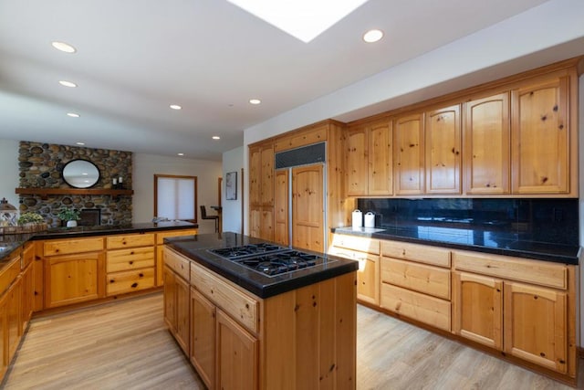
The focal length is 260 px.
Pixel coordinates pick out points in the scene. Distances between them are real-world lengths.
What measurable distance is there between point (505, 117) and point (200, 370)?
9.90 feet

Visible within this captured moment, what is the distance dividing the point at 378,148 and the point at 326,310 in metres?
2.23

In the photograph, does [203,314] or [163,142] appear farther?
[163,142]

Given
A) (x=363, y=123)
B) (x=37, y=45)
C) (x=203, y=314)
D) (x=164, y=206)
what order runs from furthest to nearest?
(x=164, y=206) → (x=363, y=123) → (x=37, y=45) → (x=203, y=314)

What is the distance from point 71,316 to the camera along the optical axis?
9.46ft

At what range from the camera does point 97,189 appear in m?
6.73

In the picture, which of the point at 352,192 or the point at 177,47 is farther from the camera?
the point at 352,192

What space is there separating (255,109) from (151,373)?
3.13 metres

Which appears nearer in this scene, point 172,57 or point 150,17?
point 150,17

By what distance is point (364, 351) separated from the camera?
86.5 inches

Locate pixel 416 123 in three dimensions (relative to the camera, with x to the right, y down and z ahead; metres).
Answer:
(1.31, -0.75, 2.76)

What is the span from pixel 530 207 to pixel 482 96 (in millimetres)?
1082

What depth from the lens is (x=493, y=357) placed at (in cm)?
208

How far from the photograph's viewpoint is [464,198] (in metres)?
2.72

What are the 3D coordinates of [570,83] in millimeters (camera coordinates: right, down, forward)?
(2008, -802, 1888)

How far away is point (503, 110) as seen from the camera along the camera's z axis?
2178 millimetres

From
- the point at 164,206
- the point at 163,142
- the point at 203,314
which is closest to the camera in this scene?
the point at 203,314

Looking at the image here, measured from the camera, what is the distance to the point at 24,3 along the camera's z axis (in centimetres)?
165

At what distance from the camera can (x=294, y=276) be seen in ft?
4.17

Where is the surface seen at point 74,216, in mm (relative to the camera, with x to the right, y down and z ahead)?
(-4554, 439, 5484)

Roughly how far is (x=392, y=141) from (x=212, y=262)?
7.80 feet

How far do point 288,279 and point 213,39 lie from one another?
6.29 feet

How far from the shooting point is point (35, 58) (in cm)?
231
